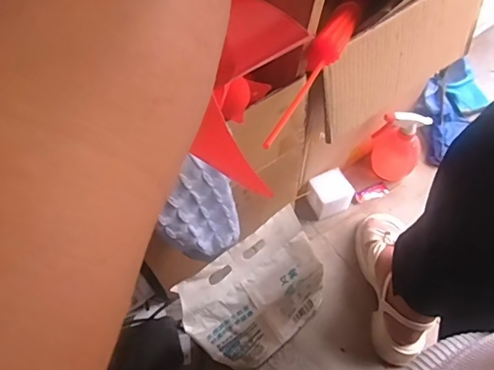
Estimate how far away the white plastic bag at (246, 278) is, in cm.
69.6
